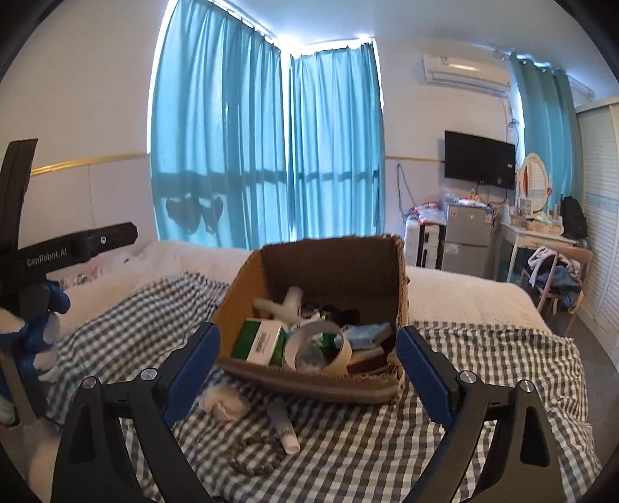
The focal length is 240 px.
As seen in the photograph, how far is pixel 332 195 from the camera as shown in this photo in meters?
2.336

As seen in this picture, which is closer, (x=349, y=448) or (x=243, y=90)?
(x=349, y=448)

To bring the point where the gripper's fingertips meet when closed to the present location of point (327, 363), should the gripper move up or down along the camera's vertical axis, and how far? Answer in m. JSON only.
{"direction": "down", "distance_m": 0.111}

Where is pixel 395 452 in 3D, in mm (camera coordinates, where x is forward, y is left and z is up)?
(213, -107, -244)

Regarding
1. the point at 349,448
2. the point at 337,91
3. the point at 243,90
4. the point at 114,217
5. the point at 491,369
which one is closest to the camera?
the point at 349,448

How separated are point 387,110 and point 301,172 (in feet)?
3.512

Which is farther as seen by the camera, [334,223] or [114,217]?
[334,223]

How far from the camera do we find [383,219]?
7.062 ft

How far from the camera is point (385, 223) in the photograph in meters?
2.162

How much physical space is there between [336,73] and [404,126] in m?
0.907

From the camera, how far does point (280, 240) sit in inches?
91.83

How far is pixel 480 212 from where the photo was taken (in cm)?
146.4

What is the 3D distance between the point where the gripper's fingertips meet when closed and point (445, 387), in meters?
0.079

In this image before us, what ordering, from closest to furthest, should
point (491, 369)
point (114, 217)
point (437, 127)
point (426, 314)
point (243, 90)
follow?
point (491, 369) < point (426, 314) < point (114, 217) < point (243, 90) < point (437, 127)

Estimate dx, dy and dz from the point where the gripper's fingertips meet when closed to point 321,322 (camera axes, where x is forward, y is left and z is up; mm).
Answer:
(197, -14, -52)

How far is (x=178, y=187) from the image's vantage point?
112.7 cm

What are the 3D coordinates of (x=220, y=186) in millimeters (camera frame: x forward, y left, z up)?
(1375, 562, 455)

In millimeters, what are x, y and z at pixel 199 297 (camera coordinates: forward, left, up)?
(555, 281, -98)

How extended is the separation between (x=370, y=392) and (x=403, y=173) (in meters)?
2.084

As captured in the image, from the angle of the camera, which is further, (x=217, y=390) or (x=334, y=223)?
(x=334, y=223)

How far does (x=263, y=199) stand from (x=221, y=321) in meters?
1.751

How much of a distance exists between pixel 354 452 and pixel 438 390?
251 mm

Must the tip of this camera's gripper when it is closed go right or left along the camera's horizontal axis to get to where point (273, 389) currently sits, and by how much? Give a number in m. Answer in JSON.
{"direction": "left", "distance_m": 0.061}

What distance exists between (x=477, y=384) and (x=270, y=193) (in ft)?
7.088

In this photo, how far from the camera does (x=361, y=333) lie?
33.8 cm

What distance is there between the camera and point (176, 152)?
105.6cm

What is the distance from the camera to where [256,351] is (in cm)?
35.9
